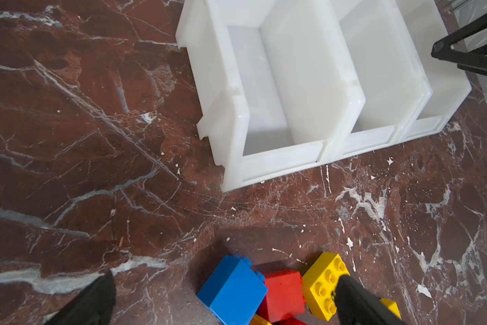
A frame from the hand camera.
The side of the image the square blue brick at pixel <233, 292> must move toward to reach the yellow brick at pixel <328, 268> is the right.
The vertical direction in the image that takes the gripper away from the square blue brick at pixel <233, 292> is up.
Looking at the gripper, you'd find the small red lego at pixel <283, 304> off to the right in this shot.
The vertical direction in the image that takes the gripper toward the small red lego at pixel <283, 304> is down.
